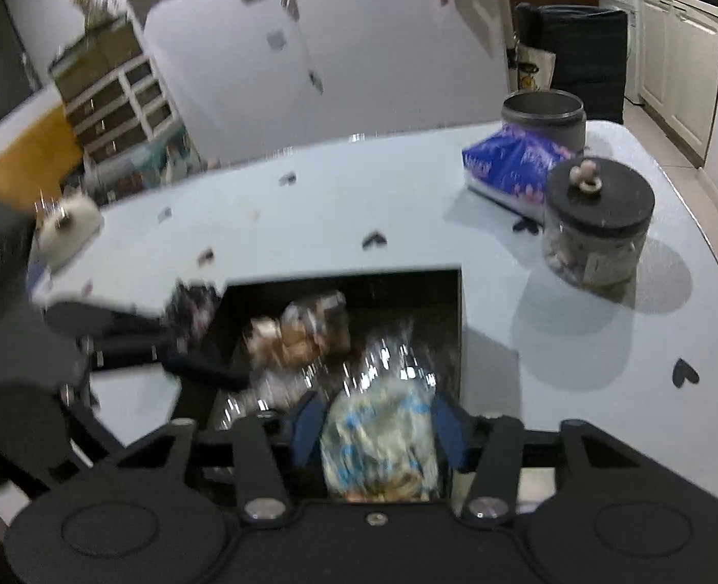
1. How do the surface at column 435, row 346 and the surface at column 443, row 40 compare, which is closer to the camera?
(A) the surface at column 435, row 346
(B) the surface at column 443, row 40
A
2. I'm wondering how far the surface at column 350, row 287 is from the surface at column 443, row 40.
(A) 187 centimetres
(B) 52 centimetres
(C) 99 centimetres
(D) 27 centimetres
C
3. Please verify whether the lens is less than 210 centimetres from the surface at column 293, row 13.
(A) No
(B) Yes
B
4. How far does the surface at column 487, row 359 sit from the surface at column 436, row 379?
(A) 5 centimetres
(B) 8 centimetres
A
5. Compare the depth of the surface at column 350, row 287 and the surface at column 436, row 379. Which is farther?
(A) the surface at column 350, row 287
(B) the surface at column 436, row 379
A
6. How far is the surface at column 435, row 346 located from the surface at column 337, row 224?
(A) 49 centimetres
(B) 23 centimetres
B
